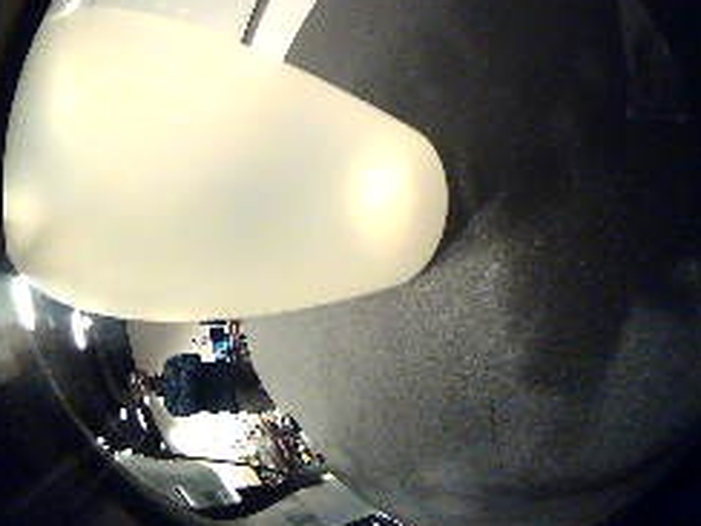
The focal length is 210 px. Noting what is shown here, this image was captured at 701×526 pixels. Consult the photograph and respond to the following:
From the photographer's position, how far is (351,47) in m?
0.13

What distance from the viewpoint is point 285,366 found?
281 mm

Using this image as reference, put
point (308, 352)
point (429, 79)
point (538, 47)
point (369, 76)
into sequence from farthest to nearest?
point (308, 352) → point (369, 76) → point (429, 79) → point (538, 47)

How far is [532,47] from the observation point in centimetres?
3.0

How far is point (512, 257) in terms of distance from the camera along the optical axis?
0.06 m

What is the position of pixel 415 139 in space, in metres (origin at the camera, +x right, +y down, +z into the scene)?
(0.020, -0.038, 0.058)

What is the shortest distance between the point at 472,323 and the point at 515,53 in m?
0.10

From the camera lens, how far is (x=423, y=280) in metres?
0.09

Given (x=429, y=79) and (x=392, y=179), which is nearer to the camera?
(x=392, y=179)

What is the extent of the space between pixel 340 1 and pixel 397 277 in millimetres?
395

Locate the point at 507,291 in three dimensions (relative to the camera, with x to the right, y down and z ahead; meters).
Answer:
(0.047, 0.012, 0.059)

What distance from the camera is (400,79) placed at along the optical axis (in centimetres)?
8.7

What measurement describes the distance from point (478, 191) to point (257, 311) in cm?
7.4

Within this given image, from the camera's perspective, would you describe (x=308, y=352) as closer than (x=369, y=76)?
No

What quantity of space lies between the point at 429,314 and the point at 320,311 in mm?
106

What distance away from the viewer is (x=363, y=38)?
11.7 centimetres

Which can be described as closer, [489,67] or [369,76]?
[489,67]

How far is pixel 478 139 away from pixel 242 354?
210.77 inches

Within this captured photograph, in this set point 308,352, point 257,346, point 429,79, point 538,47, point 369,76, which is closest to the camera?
point 538,47

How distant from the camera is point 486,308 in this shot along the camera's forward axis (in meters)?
0.07

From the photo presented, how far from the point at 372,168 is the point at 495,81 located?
0.06 m

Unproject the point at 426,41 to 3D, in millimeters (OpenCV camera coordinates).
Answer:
(36, -113, 68)

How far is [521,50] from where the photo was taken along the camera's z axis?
34 millimetres
